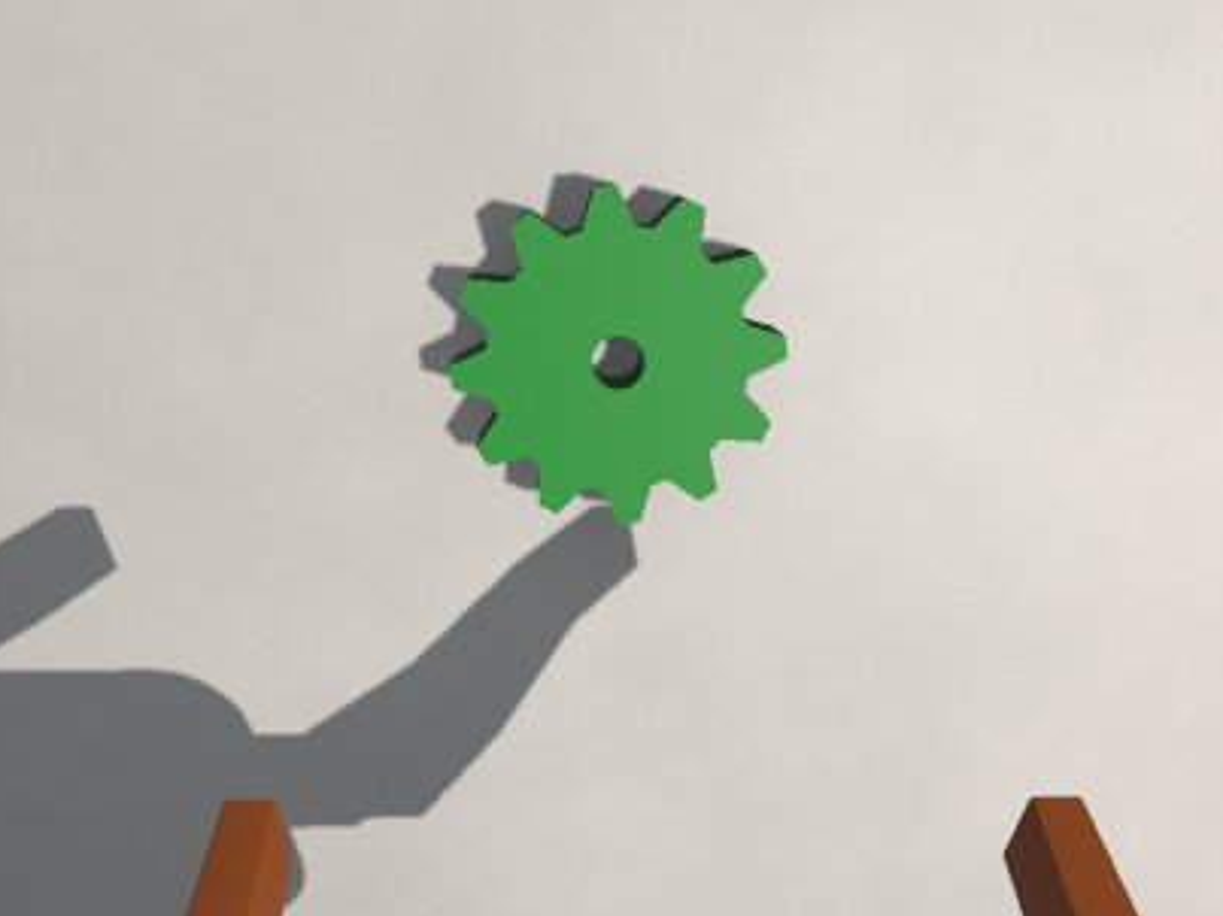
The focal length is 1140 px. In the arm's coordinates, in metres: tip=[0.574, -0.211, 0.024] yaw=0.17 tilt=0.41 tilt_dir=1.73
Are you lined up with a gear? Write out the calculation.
Gear: pixel (635, 404)
Spot straight below the gripper: (611, 559)
Offset right in the picture ≈ 0.003 m
Offset up in the picture ≈ 0.031 m
Picture right, in the arm's axes = (cos(yaw), sin(yaw)) = (cos(0.17), sin(0.17)) = (0.986, 0.169)
Picture up, in the arm's axes = (-sin(yaw), cos(yaw)) = (-0.169, 0.986)
Move = offset right · picture right + offset up · picture up = 0.003 · (0.986, 0.169) + 0.031 · (-0.169, 0.986) = (-0.002, 0.031) m
Target = tip + move = (0.574, -0.211) + (-0.002, 0.031) = (0.572, -0.180) m
Length of the move = √((-0.002)² + 0.031²) = 0.031 m
Lined up (within 0.02 m)? 0.031 ≥ 0.02, so no
